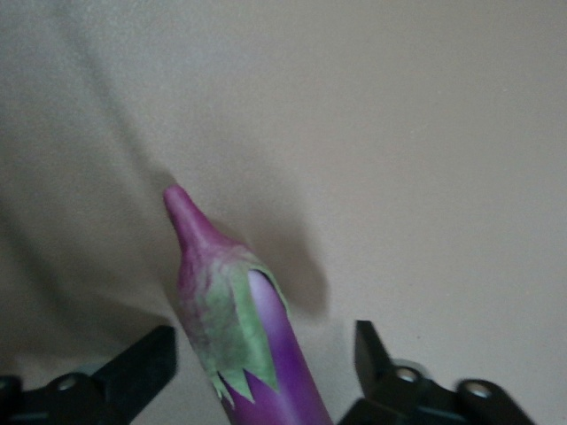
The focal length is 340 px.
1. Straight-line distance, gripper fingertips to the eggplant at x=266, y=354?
49 mm, roughly.
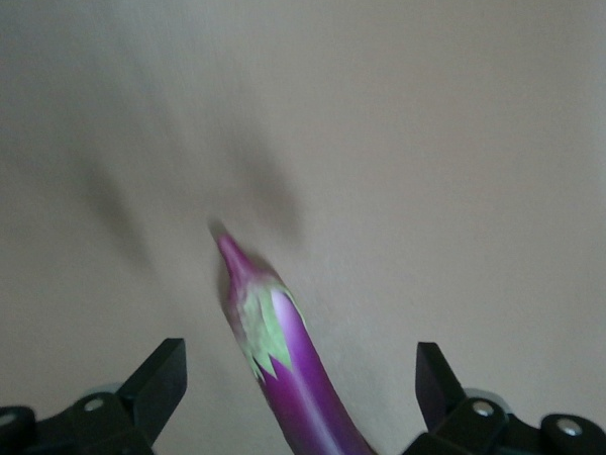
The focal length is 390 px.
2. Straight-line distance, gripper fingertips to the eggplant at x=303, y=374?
51 mm, roughly.
